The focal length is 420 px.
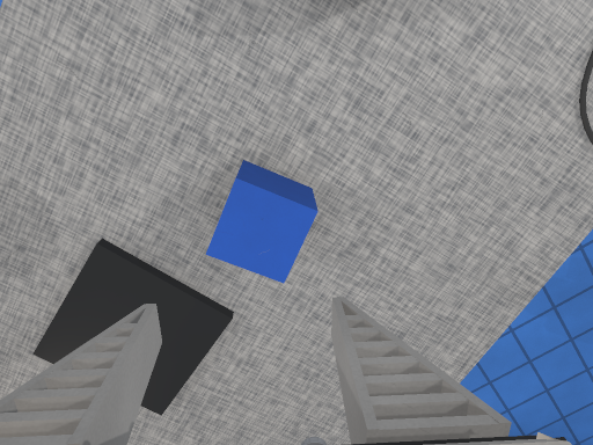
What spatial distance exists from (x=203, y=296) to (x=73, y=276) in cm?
8.9

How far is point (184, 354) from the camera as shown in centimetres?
30.2

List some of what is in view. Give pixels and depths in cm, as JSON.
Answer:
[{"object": "block", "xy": [263, 223], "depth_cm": 23.0}, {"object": "tile", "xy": [119, 293], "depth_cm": 28.4}]

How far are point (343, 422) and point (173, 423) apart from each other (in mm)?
136

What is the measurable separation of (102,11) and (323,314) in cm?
23.5

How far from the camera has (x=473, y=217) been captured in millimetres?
284

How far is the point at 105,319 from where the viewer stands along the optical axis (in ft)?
0.953

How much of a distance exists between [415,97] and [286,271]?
0.130m

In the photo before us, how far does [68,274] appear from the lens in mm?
288

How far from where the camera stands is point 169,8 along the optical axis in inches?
9.26

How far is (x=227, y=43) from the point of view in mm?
242

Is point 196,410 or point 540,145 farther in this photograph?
point 196,410

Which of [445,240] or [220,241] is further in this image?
[445,240]

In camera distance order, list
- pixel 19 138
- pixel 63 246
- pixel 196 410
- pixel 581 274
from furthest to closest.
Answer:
pixel 196 410
pixel 581 274
pixel 63 246
pixel 19 138

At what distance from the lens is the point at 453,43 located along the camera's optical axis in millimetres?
246

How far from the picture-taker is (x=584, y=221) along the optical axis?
11.31 inches

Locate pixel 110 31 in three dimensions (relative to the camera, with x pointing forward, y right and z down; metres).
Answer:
(0.238, -0.105, -0.107)

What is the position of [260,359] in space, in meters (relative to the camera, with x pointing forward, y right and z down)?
(0.317, -0.027, 0.103)
